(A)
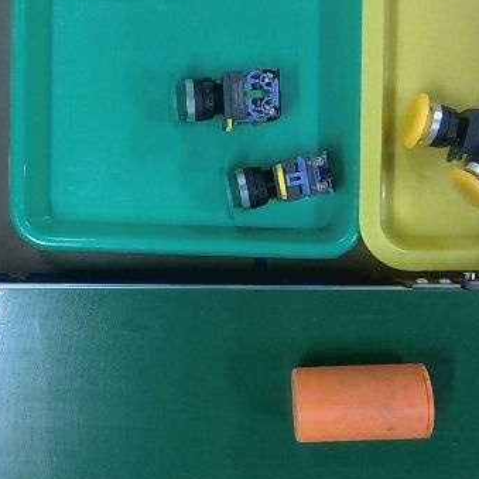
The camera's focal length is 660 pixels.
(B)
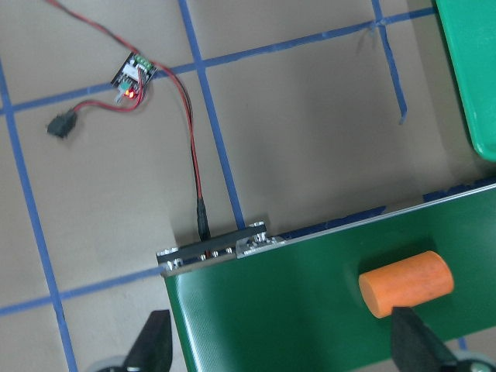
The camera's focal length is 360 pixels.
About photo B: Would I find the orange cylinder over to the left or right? right
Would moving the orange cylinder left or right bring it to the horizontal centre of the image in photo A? left
